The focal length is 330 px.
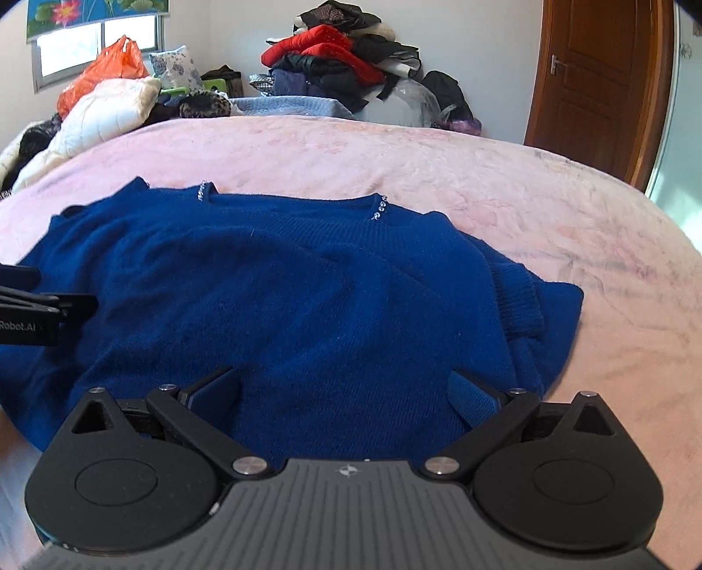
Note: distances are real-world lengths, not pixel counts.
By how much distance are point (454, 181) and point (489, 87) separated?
2.003 meters

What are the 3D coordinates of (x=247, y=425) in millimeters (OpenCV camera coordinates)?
(-39, 51, 116)

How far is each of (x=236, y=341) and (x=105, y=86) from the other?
1.046 m

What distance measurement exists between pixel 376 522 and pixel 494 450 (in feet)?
0.114

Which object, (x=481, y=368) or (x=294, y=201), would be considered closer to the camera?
(x=481, y=368)

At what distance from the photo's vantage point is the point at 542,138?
174.9 centimetres

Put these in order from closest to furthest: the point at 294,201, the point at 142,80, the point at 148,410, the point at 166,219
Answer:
the point at 148,410
the point at 166,219
the point at 294,201
the point at 142,80

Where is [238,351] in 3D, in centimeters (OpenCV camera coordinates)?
(-5.2, 2.8, 14.9)

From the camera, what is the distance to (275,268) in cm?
18.1

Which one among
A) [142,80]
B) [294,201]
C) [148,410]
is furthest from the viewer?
[142,80]

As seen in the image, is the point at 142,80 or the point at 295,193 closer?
the point at 295,193

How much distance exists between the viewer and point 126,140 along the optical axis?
0.540 metres

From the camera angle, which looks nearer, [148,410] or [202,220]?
[148,410]

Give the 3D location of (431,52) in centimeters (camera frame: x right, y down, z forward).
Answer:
(56.3, -160.5, 168.1)

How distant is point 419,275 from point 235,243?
11.3 centimetres

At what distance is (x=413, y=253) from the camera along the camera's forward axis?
20.4 cm

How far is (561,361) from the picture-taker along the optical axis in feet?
0.486

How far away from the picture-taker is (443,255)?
197mm

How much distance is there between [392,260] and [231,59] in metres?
2.922

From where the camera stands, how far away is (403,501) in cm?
4.7

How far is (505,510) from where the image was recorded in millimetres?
42

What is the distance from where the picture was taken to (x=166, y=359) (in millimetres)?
141
